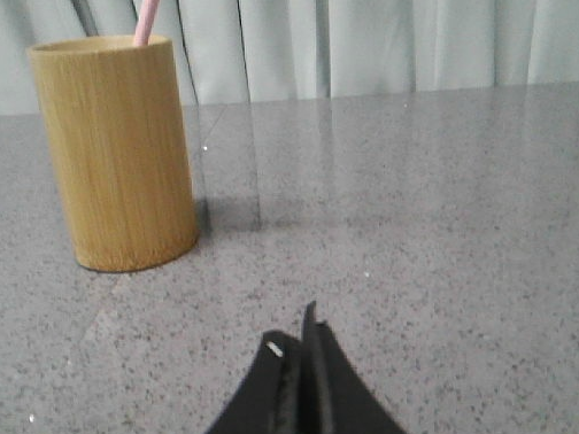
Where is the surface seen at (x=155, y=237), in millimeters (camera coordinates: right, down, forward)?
(-82, 12, 345)

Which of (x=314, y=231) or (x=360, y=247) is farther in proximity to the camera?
(x=314, y=231)

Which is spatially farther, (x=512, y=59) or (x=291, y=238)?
(x=512, y=59)

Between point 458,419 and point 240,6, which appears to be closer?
point 458,419

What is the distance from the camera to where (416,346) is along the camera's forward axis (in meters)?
0.263

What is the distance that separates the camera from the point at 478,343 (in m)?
0.262

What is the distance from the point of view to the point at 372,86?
2.437 ft

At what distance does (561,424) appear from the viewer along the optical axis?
0.705 ft

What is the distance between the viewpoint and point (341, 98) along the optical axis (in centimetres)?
75.1

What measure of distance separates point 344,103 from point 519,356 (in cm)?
50.9

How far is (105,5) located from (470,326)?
62.4 cm

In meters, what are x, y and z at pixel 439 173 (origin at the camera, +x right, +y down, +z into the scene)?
(0.124, -0.036, 0.468)

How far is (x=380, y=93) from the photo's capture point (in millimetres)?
746

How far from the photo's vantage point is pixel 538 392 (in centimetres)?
23.1

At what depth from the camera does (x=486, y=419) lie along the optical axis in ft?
0.721

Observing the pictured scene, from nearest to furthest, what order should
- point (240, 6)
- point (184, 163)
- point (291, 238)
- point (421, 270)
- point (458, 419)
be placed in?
point (458, 419) < point (421, 270) < point (184, 163) < point (291, 238) < point (240, 6)

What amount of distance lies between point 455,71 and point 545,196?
1.179 feet

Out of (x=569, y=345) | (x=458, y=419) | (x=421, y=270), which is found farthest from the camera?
(x=421, y=270)

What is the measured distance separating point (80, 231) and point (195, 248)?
0.234ft

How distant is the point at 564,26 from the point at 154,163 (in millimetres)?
583

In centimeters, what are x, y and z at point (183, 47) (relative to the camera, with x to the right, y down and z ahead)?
(-13.8, -22.0, 73.7)

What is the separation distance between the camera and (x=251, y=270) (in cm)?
33.9
